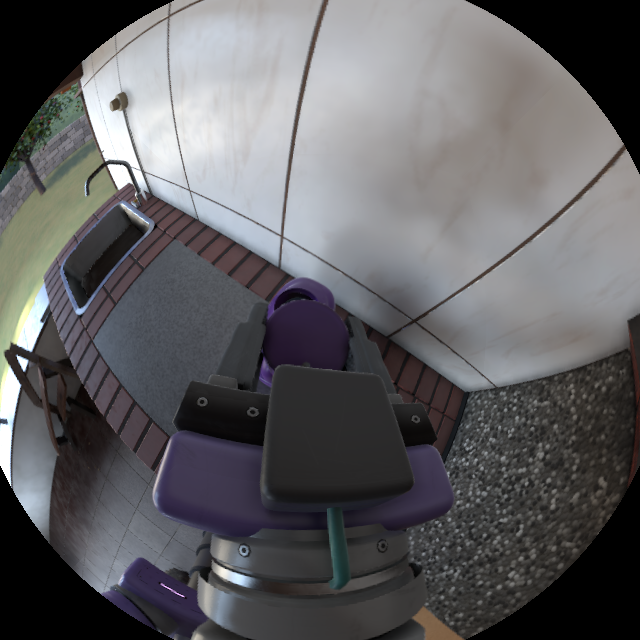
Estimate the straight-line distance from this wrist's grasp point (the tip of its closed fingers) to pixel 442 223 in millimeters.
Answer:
226

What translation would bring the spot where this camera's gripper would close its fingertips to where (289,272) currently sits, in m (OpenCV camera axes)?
(-0.068, -0.127, 0.379)

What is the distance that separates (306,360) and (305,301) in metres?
0.039

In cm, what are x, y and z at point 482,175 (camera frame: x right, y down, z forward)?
(17.8, -15.8, 14.4)

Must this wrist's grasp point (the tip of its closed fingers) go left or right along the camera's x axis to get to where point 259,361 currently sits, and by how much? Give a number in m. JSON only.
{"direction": "left", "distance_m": 0.027}

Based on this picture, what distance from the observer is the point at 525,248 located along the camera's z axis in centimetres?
16.7

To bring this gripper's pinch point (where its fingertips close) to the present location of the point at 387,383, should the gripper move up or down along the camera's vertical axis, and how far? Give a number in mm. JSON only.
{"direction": "down", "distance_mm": 28}

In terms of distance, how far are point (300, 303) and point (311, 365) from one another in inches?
1.61

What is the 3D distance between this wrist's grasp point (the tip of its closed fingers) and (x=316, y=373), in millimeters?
105

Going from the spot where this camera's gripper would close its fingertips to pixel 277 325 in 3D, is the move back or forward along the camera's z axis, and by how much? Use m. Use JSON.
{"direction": "back", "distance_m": 0.028}

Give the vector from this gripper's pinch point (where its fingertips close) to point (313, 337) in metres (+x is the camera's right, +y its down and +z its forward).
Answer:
(0.007, 0.007, -0.026)

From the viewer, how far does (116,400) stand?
32.2 cm

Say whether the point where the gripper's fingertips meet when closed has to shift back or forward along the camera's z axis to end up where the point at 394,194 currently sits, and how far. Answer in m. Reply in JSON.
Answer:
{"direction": "forward", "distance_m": 0.075}

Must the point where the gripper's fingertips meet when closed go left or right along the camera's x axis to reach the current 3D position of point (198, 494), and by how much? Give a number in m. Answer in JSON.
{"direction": "left", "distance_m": 0.020}

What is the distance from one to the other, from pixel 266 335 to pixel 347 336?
0.169 ft

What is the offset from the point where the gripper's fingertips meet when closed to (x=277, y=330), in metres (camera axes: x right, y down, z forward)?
(-0.015, 0.002, -0.029)

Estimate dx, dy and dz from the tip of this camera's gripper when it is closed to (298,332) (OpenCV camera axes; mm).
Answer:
(-3, 4, -27)

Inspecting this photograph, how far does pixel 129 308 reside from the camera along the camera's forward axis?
1.339 feet

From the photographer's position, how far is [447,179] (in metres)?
0.175

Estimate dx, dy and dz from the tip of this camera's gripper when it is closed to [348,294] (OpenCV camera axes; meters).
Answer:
(0.076, -0.062, 0.320)
